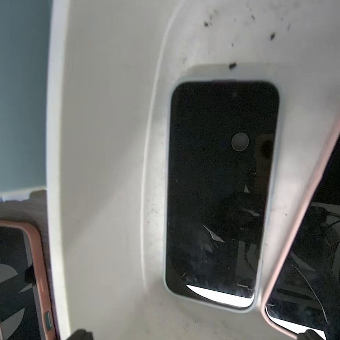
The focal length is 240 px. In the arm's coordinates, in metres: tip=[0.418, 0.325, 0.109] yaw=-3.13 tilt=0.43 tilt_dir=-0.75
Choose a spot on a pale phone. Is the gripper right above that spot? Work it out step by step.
Pale phone: at (221, 190)
Where the gripper would land: (240, 261)
Offset right in the picture ≈ -0.013 m
Offset up in the picture ≈ 0.047 m
Picture right, in the arm's axes = (cos(yaw), sin(yaw)) = (cos(-3.13), sin(-3.13)) = (-1.000, -0.012)
Picture up, in the arm's axes = (-sin(yaw), cos(yaw)) = (0.012, -1.000)
Move = offset right · picture right + offset up · picture up = -0.013 · (-1.000, -0.012) + 0.047 · (0.012, -1.000) = (0.014, -0.047) m
New position = tip + move = (0.418, 0.325) + (0.014, -0.047) = (0.432, 0.278) m
Distance to move = √(0.014² + (-0.047)²) = 0.049 m
Lined up (within 0.02 m)? 0.049 ≥ 0.02, so no
